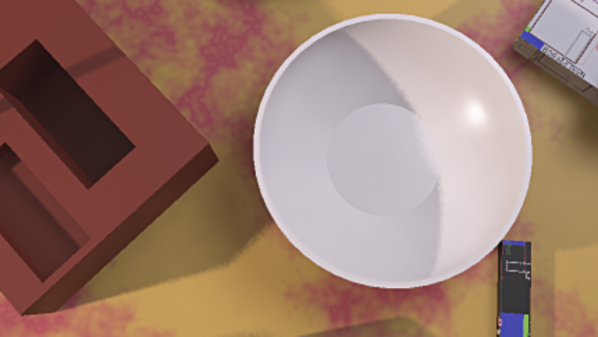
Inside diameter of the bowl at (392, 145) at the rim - 15.9 centimetres
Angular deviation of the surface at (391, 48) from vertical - 42 deg
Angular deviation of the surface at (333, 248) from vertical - 41 deg
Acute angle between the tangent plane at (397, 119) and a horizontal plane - 0 deg
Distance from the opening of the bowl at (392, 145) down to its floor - 4.7 centimetres
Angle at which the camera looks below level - 81 deg
